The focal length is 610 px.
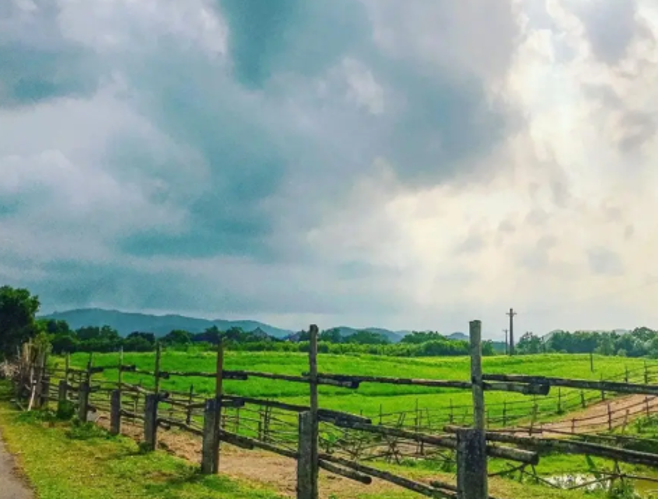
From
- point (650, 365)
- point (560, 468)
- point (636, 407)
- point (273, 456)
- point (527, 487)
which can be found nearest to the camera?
point (527, 487)

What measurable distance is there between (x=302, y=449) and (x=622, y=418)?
1093 inches

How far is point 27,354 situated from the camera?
26.1 metres

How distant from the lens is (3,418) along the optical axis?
19.8 metres

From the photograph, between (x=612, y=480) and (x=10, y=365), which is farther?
(x=10, y=365)

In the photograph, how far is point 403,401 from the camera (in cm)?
4129

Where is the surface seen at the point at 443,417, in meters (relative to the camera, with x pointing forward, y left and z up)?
(33.78, -6.48, -9.47)

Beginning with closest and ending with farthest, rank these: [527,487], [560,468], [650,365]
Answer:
[527,487], [560,468], [650,365]

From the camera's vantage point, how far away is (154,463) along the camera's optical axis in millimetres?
11494

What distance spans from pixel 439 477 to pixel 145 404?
6.43 metres

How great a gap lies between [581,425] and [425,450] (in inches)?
468

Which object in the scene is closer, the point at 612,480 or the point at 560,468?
the point at 612,480

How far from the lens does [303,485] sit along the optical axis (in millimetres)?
8278

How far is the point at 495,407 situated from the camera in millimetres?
35883

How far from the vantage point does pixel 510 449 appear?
17.9 feet

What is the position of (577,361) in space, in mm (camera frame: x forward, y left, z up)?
(69564, -29400, -13270)

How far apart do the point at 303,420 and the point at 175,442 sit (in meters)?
7.78

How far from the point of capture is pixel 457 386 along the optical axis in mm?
6497

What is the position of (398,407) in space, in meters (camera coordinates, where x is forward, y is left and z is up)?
(38.40, -4.49, -10.08)

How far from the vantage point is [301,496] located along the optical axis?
826cm

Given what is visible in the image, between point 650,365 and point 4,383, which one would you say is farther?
point 650,365

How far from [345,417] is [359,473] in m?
0.83

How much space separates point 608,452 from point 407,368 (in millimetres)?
54651
